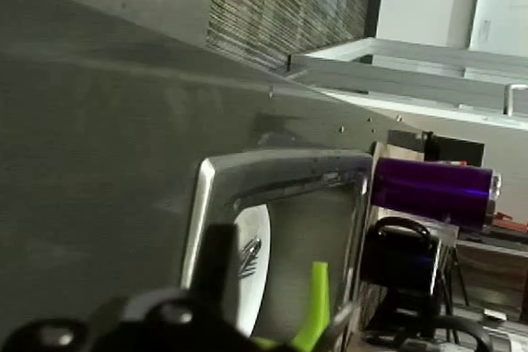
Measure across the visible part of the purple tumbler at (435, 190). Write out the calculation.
Actual size: about 7.4 cm
Endpoints: (432, 218), (439, 163)
Size in the image = sqrt((439 - 432)^2 + (218 - 163)^2) = 55 px
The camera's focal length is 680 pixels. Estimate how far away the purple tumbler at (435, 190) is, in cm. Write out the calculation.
Distance = focal length * actual size / size in the image = 680 * 7.4 / 55 = 91.5 cm
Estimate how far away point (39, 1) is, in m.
0.192
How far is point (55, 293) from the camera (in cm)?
22.5
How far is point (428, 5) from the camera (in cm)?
501.0
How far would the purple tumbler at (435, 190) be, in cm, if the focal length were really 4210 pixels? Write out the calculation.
Distance = focal length * actual size / size in the image = 4210 * 7.4 / 55 = 566.4 cm
